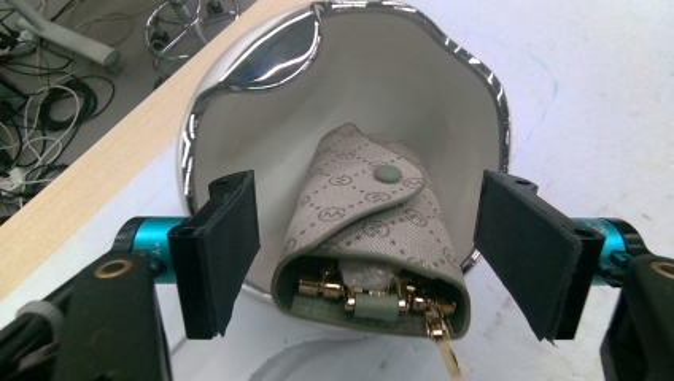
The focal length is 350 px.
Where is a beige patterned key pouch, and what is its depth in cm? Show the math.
Location: (367, 275)
Opposite edges: (294, 212), (453, 252)
Size in pixels = √((453 − 294)² + (252 − 212)²) = 164 px
True size ≈ 5.3 cm
Depth = focal length × true size / size in pixels = 350 × 5.3 / 164 = 11.3 cm
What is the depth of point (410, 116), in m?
0.17
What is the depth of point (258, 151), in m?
0.18
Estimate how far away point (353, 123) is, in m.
0.19
